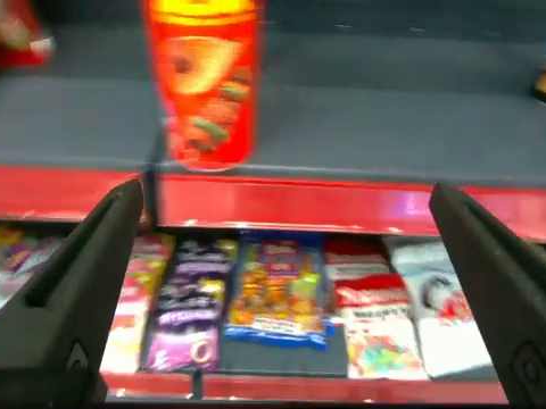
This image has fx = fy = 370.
<question>Give me the depth of the red can near column 201, row 84. Use inches. Return JSON.</question>
<answer>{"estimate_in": 9.3}</answer>
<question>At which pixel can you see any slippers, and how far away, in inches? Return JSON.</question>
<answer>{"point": null, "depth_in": null}</answer>
